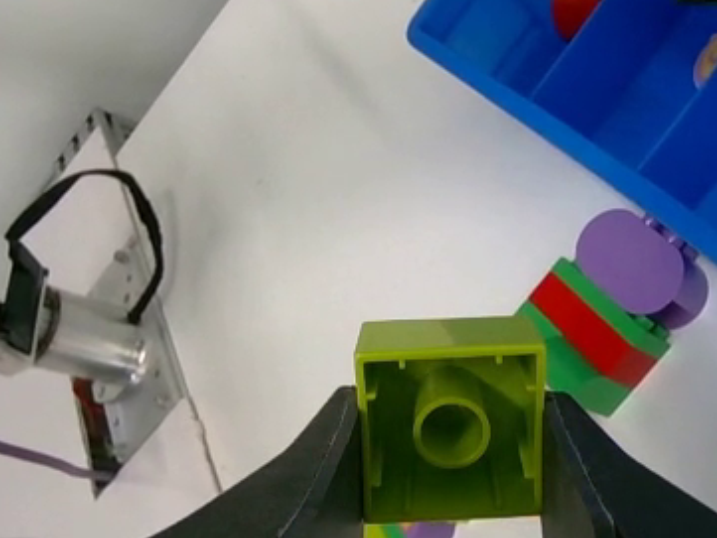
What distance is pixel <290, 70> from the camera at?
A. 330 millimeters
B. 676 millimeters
B.
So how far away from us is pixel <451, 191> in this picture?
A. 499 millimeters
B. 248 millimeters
A.
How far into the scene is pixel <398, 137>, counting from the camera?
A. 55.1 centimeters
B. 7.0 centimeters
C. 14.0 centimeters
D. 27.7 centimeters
A.
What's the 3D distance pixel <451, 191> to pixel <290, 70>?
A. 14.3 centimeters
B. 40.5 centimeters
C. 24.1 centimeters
C.
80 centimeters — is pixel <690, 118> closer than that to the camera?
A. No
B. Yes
B.
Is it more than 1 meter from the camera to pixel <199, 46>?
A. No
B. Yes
A.
